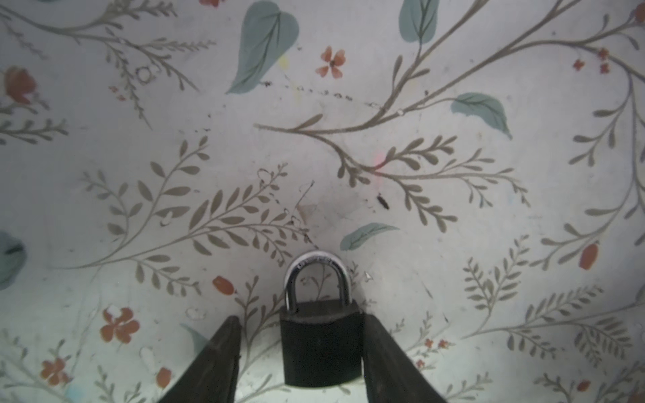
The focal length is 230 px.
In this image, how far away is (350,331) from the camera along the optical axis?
0.287 feet

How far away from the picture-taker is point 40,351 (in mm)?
97

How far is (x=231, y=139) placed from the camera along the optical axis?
0.287 feet

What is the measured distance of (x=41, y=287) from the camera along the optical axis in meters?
0.093

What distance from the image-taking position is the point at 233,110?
86 mm

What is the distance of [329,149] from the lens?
8.9 cm

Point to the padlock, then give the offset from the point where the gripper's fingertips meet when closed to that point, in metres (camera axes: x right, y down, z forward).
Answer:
(319,345), offset (0.007, 0.001, -0.008)

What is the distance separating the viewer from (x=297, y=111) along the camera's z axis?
3.41 inches

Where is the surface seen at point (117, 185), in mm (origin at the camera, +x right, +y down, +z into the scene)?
(-73, -5, 89)

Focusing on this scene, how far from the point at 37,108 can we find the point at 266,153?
0.285 ft

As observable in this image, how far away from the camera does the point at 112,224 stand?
0.297 feet

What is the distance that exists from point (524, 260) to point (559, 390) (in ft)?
0.213

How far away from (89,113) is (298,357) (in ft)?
0.387

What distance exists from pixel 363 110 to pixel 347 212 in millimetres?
38

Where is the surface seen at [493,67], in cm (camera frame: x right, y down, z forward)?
(7.3, -4.7, 8.6)
